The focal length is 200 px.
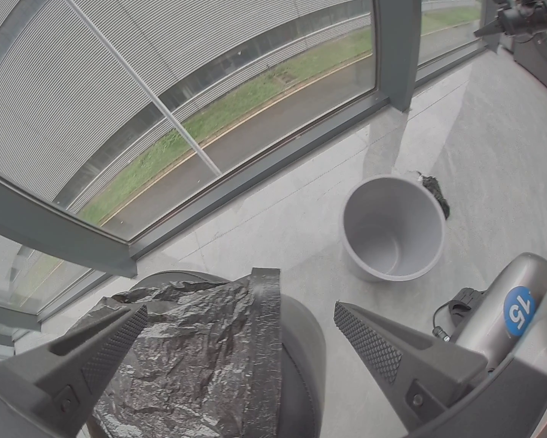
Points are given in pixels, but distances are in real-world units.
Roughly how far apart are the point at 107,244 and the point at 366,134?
112.4cm

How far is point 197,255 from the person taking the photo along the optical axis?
71.5 centimetres

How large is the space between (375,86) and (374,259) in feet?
2.470

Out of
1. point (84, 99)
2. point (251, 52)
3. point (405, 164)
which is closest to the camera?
point (84, 99)

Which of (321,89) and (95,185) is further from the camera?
(321,89)

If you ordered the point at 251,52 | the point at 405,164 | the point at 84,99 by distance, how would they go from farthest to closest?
the point at 405,164 > the point at 251,52 > the point at 84,99

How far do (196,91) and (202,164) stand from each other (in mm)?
259

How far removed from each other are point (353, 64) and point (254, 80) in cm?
43.2

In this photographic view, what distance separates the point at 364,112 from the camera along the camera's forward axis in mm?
741

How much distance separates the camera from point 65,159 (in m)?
0.363

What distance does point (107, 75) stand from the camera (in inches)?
11.84

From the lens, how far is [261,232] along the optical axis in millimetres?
694

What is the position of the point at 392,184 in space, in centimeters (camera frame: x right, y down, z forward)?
(26.7, -7.2, 41.2)

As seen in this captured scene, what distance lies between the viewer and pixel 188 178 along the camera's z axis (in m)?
0.671

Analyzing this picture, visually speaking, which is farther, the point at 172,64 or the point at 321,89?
the point at 321,89

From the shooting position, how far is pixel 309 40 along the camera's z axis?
0.489m

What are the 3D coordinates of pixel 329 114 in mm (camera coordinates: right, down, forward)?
(246, -428, 760)

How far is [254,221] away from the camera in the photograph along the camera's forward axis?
2.355ft

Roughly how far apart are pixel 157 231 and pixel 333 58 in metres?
0.968

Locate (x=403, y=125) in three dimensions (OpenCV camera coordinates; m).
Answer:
(0.552, -0.372, 0.710)

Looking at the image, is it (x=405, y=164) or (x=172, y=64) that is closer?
(x=172, y=64)

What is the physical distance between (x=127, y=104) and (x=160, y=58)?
0.152 m

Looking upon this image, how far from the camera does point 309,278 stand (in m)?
0.599
